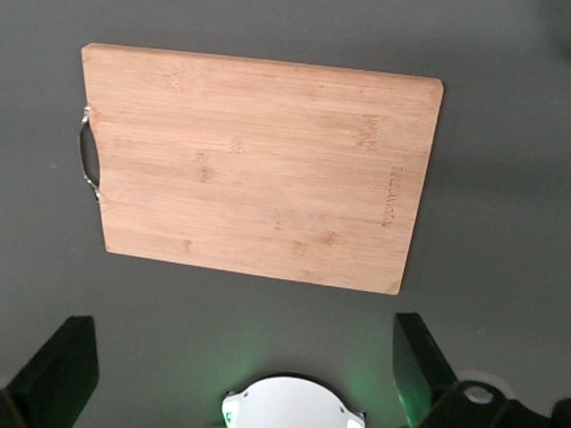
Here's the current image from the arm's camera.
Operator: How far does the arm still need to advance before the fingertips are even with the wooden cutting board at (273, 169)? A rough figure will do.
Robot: Roughly 34 centimeters ahead of the tips.
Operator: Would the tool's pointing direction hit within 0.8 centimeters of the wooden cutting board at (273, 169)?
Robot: Nope.
